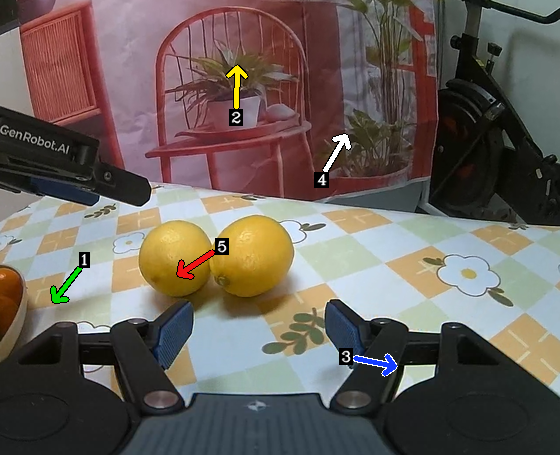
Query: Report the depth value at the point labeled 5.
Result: 0.216 m
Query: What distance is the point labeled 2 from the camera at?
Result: 0.768 m
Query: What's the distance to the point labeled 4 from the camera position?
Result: 0.969 m
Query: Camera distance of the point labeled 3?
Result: 0.070 m
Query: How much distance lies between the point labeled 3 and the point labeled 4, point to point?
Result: 0.968 m
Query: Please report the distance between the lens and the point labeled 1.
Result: 0.238 m
